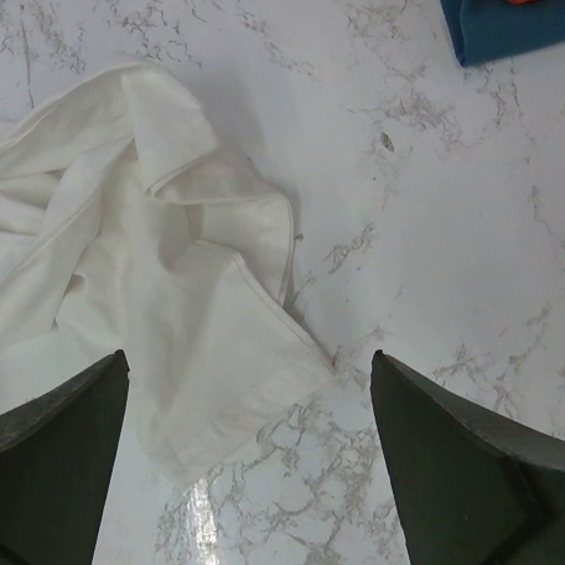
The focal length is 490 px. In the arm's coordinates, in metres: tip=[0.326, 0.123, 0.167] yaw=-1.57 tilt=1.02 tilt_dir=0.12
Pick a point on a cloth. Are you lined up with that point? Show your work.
Cloth: pixel (73, 236)
Where the gripper would land if it went straight down: (299, 367)
Offset right in the picture ≈ -0.136 m
Offset up in the picture ≈ 0.082 m
Picture right, in the arm's axes = (cos(yaw), sin(yaw)) = (cos(-1.57), sin(-1.57)) = (0.001, -1.000)
Picture up, in the arm's axes = (-sin(yaw), cos(yaw)) = (1.000, 0.001)
Move = offset right × picture right + offset up × picture up = -0.136 × (0.001, -1.000) + 0.082 × (1.000, 0.001) = (0.082, 0.136) m
Target = tip + move = (0.326, 0.123) + (0.082, 0.136) = (0.408, 0.259) m
Distance to move = √(0.082² + 0.136²) = 0.159 m
Lined up (within 0.02 m)? 0.159 ≥ 0.02, so no
